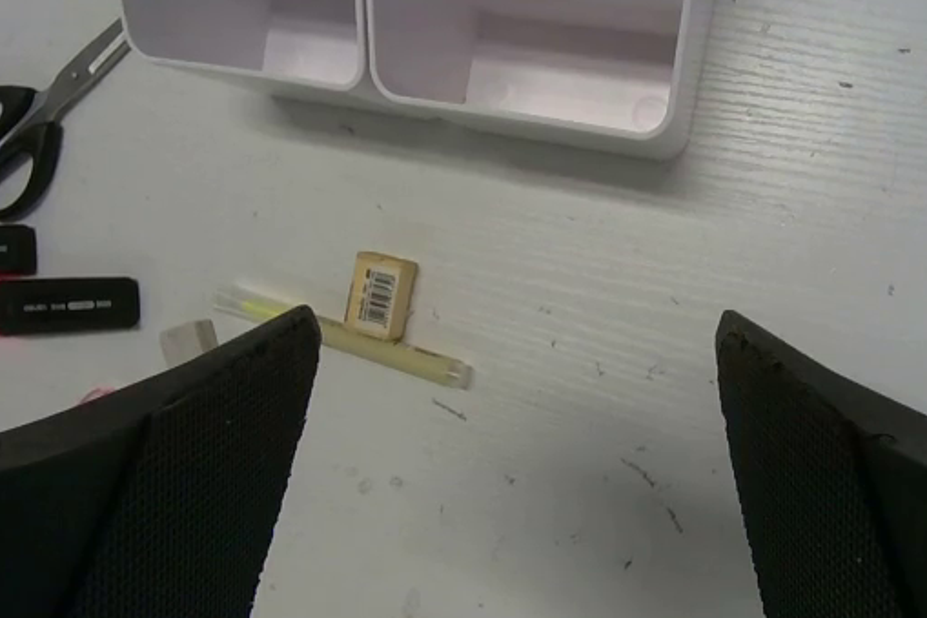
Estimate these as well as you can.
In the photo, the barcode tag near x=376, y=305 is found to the left of the gripper.
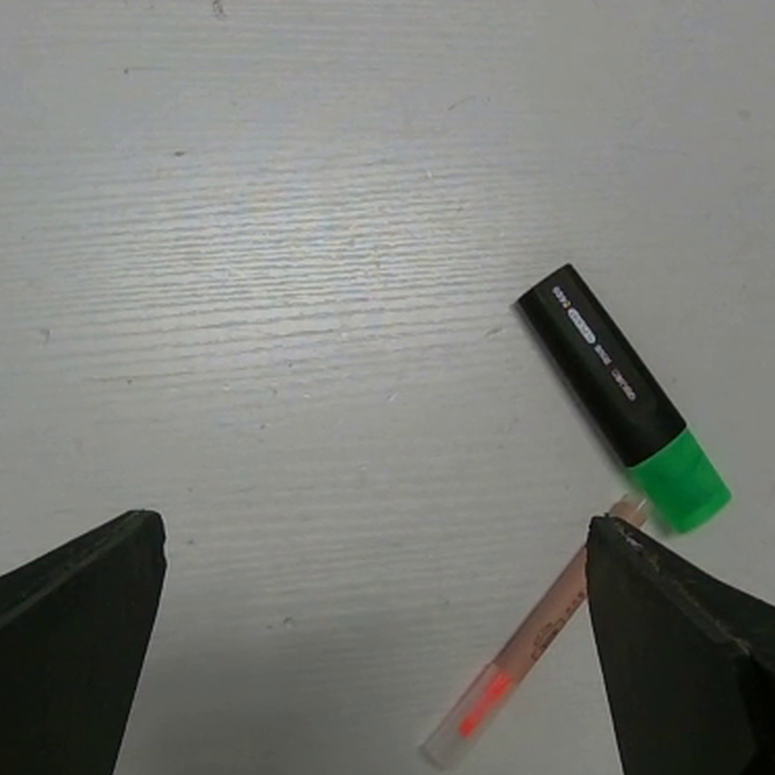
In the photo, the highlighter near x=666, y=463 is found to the right of the gripper.
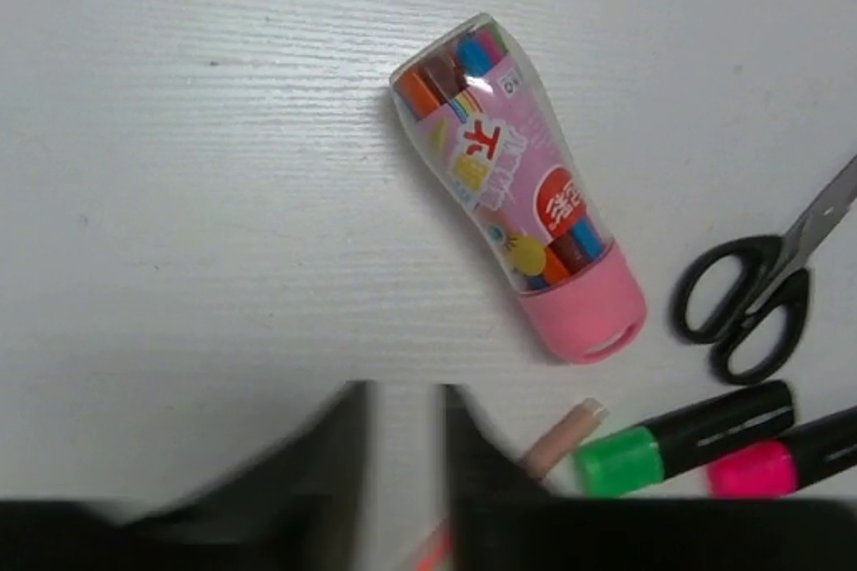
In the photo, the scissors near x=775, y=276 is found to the right of the gripper.
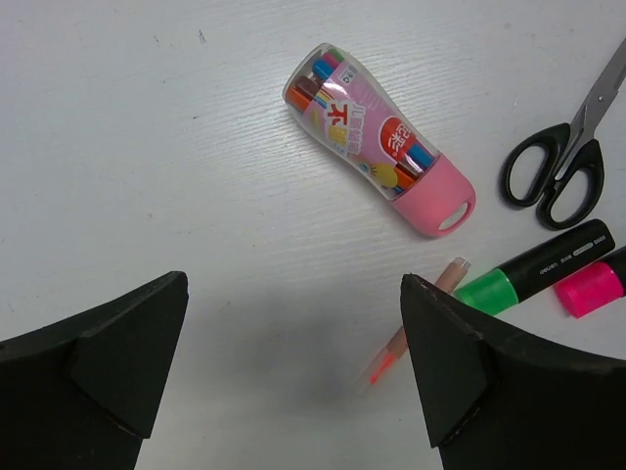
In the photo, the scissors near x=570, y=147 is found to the right of the gripper.
